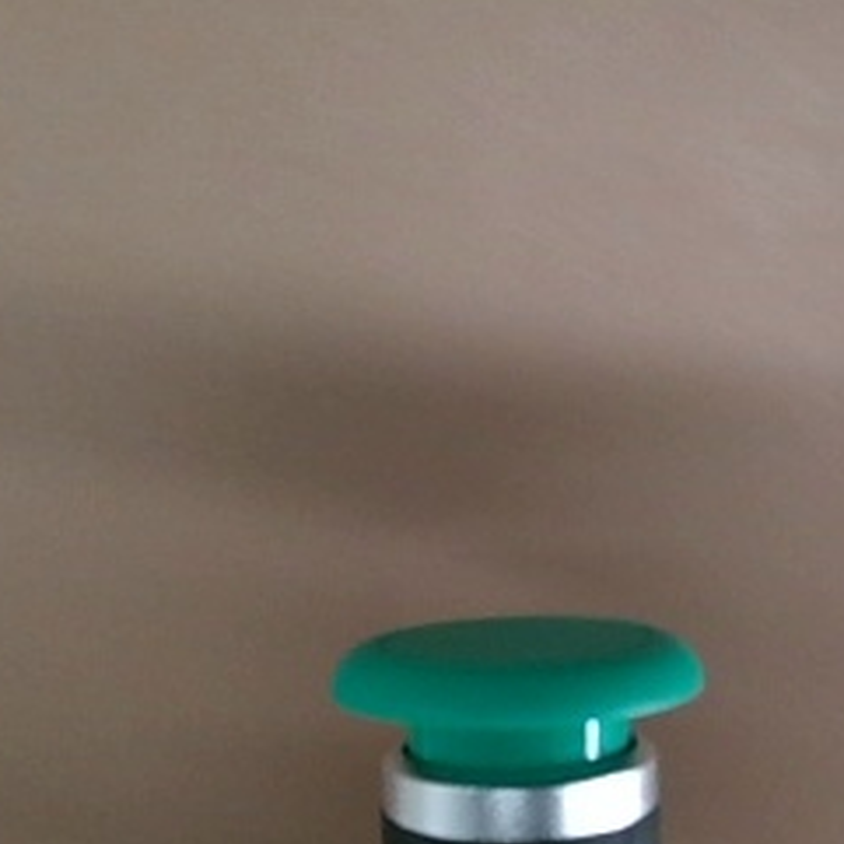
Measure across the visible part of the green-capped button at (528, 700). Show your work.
Physical span ≈ 3.8 cm
Edges: (337, 700), (691, 700)
Span in the image = 691 − 337 = 354 px
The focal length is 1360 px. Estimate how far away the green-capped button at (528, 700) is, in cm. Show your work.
Distance from the camera = focal length × physical span ÷ span in the image = 1360 × 3.8 ÷ 354 = 14.6 cm
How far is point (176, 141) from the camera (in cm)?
27.8
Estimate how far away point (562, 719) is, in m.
0.136
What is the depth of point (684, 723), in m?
0.302
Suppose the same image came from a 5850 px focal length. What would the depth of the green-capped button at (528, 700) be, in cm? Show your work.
Distance from the camera = focal length × physical span ÷ span in the image = 5850 × 3.8 ÷ 354 = 62.8 cm
